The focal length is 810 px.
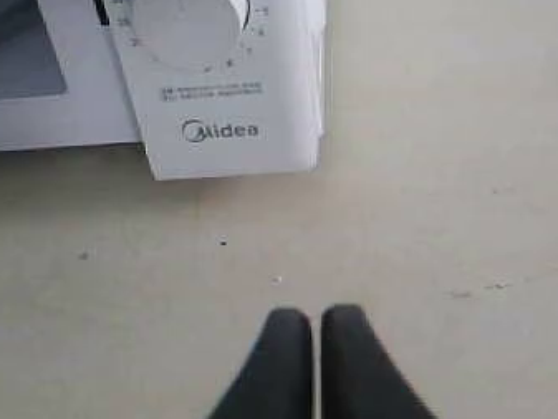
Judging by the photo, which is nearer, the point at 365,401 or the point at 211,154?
the point at 365,401

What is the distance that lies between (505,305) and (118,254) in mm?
180

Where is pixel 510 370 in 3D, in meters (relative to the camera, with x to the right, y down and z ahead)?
(0.089, 0.061, 0.315)

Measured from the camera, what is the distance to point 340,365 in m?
0.098

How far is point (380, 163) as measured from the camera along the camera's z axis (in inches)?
16.51

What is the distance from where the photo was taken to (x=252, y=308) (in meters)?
0.357

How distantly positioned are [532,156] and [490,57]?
0.098 meters

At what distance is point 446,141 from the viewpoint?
1.398 feet

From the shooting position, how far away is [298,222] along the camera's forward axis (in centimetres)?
39.4

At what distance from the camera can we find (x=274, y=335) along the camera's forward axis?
104 millimetres

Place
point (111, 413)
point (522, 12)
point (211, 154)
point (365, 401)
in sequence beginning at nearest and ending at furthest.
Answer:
1. point (365, 401)
2. point (111, 413)
3. point (211, 154)
4. point (522, 12)

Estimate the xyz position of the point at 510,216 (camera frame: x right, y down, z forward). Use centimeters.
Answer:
(10.8, 0.3, 37.7)

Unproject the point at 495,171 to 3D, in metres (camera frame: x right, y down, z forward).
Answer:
(0.108, -0.019, 0.403)

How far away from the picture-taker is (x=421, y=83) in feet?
1.542

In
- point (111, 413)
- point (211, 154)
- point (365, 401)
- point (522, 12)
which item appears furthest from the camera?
point (522, 12)

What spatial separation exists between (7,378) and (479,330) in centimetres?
19.3

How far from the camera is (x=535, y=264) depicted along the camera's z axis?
1.161 ft

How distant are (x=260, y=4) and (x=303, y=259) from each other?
118 millimetres

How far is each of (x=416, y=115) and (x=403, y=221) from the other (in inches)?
3.42

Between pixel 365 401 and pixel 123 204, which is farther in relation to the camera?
pixel 123 204

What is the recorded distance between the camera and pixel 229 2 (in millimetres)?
312

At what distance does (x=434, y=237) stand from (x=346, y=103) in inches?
4.78
